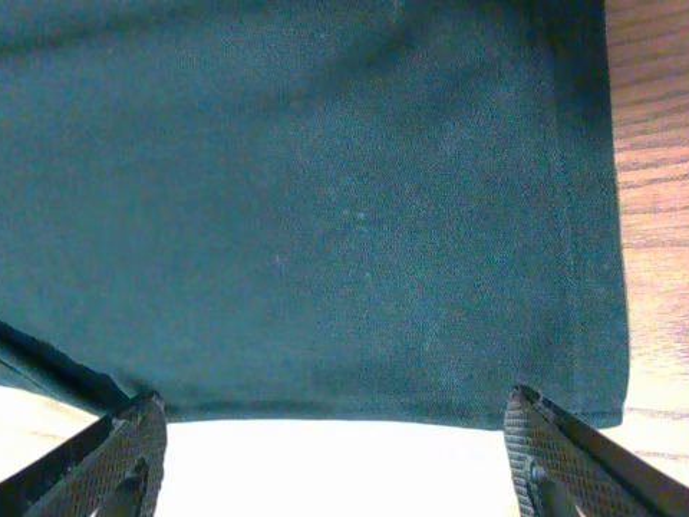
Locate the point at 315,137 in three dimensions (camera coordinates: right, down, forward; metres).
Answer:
(-0.011, -0.045, 0.172)

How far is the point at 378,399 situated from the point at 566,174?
4.80 inches

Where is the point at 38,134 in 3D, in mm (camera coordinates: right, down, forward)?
(-135, -55, 200)

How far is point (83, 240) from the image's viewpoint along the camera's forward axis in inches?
8.52

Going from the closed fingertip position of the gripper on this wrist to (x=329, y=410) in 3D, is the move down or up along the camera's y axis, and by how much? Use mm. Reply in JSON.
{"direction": "down", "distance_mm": 37}

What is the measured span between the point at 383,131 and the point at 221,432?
0.178 meters

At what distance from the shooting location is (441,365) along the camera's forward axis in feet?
0.644

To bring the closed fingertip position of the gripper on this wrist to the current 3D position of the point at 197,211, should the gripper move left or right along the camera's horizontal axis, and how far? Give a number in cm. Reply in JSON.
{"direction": "left", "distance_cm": 6.0}

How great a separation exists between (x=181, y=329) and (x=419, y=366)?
0.114m

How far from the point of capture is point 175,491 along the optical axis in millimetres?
274

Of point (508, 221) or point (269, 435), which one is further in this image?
point (269, 435)

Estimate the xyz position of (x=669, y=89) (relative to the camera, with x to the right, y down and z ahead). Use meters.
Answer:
(0.097, -0.051, 0.141)

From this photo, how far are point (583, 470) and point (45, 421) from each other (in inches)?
12.23

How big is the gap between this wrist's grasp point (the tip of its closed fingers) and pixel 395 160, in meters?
0.103

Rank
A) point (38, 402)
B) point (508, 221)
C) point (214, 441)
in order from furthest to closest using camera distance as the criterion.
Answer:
point (38, 402) > point (214, 441) > point (508, 221)

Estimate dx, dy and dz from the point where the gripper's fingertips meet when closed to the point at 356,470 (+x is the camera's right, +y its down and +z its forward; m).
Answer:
(0.009, 0.071, 0.136)

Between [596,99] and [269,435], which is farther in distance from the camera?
[269,435]

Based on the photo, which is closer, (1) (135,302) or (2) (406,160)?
(2) (406,160)

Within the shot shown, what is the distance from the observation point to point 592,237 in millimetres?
162

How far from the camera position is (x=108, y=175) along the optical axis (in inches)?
7.84

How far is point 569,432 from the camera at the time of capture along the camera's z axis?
74 millimetres

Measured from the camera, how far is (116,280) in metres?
0.221

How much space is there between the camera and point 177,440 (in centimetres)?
25.6

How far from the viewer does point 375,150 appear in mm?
168

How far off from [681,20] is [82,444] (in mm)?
178

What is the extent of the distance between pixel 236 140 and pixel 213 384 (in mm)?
123

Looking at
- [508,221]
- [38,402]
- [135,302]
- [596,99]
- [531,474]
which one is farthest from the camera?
[38,402]
